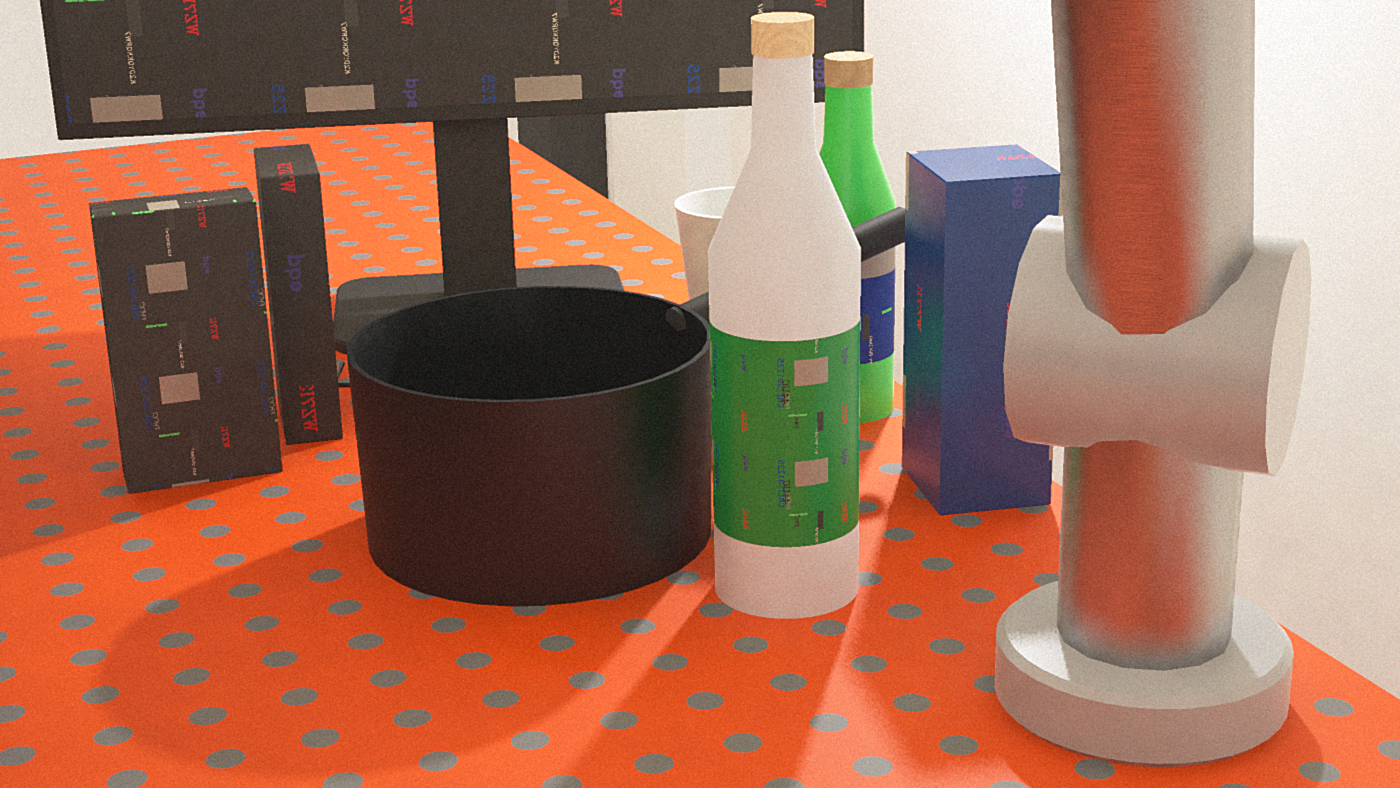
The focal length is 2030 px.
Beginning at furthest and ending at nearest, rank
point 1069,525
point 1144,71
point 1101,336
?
point 1069,525
point 1101,336
point 1144,71

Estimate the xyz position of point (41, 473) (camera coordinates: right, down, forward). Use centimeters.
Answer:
(-40.6, 4.9, 125.3)

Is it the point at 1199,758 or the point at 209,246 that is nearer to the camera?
the point at 1199,758

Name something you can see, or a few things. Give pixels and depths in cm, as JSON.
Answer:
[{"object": "box", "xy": [187, 337], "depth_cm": 120.0}, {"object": "bottle", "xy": [785, 355], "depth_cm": 99.4}]

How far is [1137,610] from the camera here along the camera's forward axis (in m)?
0.900

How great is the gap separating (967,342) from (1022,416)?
0.245 meters

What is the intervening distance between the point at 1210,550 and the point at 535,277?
80.0 cm

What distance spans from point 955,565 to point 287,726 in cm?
36.8

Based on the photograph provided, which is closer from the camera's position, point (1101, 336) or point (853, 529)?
point (1101, 336)

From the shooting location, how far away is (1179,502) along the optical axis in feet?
2.887

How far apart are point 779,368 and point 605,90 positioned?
548 mm

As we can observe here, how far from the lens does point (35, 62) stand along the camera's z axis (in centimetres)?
341.1

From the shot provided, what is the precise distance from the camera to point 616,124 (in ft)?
13.632

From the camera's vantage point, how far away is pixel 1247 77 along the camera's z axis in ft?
2.607

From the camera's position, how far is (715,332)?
1.015 meters

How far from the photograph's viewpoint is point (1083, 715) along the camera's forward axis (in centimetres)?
89.6

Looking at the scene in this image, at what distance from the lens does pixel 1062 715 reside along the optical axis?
0.903m

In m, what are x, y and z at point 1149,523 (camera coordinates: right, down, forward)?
(0.196, 0.056, 0.885)
